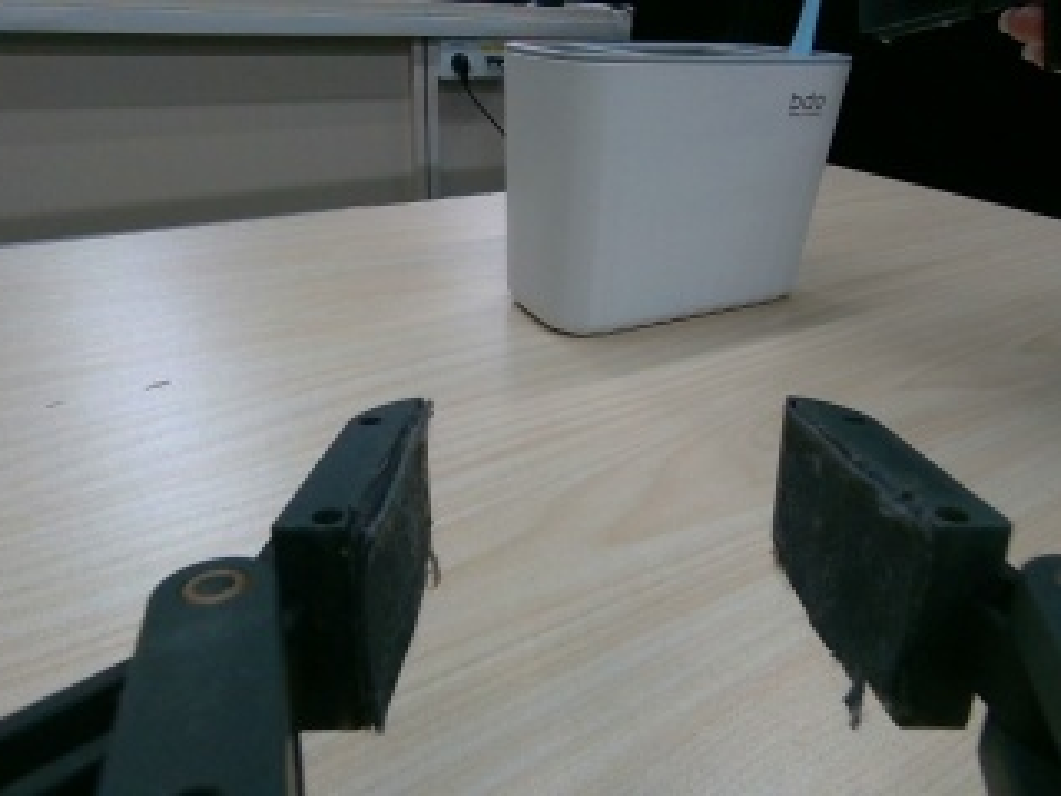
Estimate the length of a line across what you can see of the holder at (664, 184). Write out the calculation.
True size ≈ 14.5 cm
Edge pixels: (509, 194), (827, 150)
Apparent size = sqrt((827 - 509)^2 + (194 - 150)^2) = 321 px
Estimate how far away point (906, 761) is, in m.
0.14
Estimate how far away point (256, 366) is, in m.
0.28
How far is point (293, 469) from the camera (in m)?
0.22
